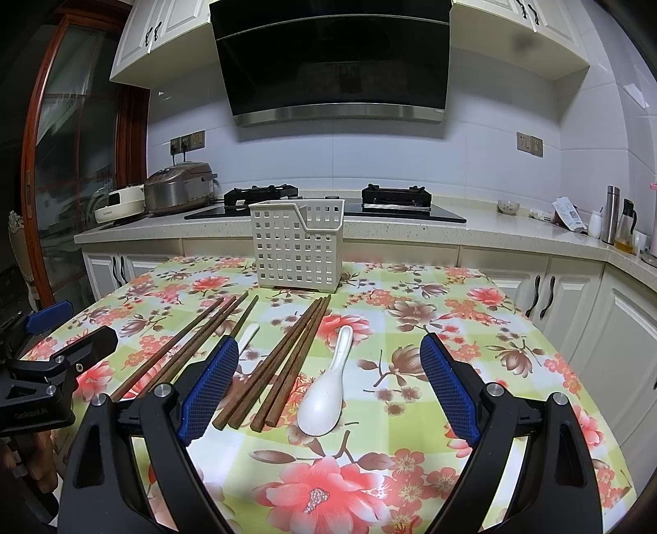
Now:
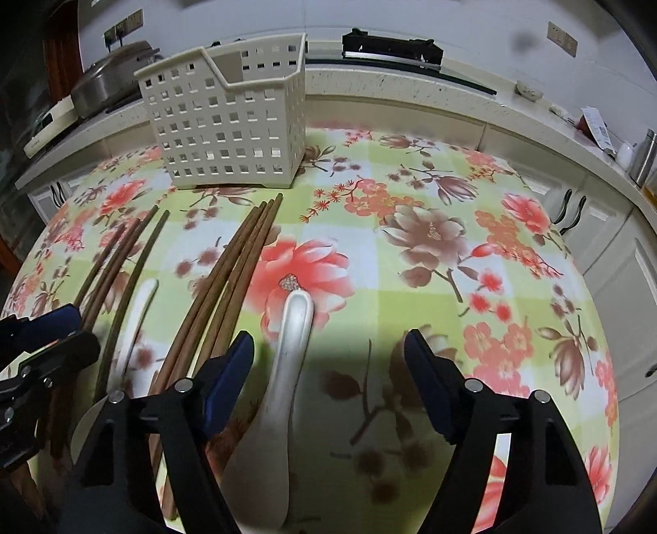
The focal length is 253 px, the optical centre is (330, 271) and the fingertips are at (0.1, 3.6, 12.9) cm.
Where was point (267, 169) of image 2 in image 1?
[323, 280]
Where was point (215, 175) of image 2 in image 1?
[290, 280]
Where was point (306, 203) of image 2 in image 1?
[344, 300]
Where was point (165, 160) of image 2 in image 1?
[256, 266]
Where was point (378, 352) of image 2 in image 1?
[385, 353]
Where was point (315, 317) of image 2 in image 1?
[353, 341]
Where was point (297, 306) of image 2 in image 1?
[345, 332]
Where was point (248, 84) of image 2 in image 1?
[318, 230]
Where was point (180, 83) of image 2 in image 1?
[278, 221]
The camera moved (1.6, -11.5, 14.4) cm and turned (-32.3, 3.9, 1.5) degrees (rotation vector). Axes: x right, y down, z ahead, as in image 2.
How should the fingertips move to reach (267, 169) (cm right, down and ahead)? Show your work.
Same point in image 1: (323, 280)
Lens distortion: too large to triangulate
Depth ≈ 21.5 cm
Right of the camera ≈ -5.7 cm
Down from the camera ≈ -9.4 cm
Offset = (right, down, depth) - fingertips = (-5.7, -9.4, 21.5) - (0.1, 3.6, 12.9) = (-5.8, -13.0, 8.6) cm
Is that point where the fingertips would close? no
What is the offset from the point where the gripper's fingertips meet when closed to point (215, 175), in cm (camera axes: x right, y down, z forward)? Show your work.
Same point in image 1: (290, 280)
Lens distortion: too large to triangulate
Depth ≈ 22.3 cm
Right of the camera ≈ -11.6 cm
Down from the camera ≈ -9.7 cm
Offset = (right, down, depth) - fingertips = (-11.6, -9.7, 22.3) - (0.1, 3.6, 12.9) = (-11.7, -13.3, 9.4) cm
Is that point where the fingertips would close? no
